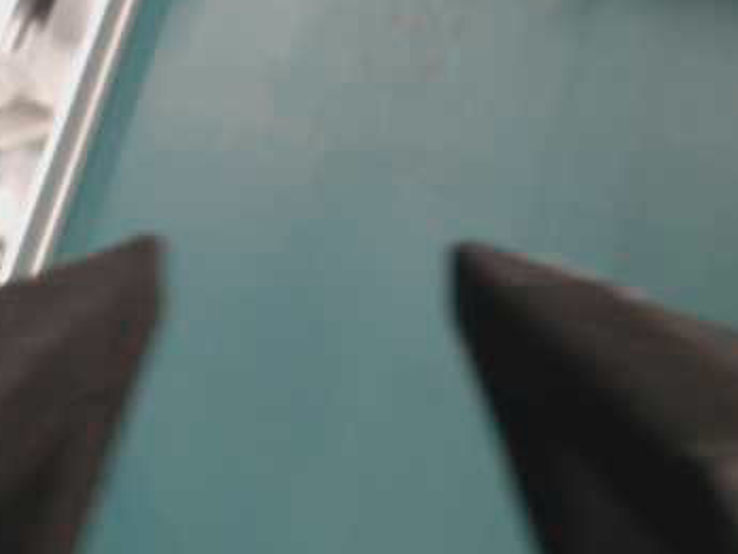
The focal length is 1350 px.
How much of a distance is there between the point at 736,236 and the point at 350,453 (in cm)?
10.5

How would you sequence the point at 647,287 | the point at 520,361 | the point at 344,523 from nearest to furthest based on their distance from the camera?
1. the point at 520,361
2. the point at 344,523
3. the point at 647,287

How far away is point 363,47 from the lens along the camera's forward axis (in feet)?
1.08

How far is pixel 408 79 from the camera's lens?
32.6cm

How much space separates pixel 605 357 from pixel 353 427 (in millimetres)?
173

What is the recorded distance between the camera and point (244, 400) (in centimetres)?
28.5

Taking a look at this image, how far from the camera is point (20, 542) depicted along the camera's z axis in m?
0.13

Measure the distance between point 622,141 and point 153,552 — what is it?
146 mm

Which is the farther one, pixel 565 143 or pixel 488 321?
pixel 565 143

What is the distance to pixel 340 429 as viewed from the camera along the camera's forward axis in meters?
0.28

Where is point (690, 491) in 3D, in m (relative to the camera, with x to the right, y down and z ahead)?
(0.021, 0.014, 0.092)

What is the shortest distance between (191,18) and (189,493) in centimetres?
12.0

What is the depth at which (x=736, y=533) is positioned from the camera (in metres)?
0.09

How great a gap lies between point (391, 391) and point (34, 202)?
8.5 centimetres

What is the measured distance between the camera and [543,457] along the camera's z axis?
139mm

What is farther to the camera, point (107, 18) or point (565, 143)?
point (565, 143)

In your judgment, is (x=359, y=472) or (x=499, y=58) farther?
(x=499, y=58)

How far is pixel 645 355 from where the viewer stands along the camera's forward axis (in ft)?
0.38

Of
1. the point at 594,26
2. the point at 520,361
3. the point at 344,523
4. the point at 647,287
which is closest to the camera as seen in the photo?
the point at 520,361

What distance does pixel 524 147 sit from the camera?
321 mm

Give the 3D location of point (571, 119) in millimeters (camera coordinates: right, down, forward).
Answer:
(48, -38, 326)

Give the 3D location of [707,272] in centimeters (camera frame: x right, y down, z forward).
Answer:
(7.6, -0.1, 31.2)

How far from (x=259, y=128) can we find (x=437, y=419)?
0.266 feet
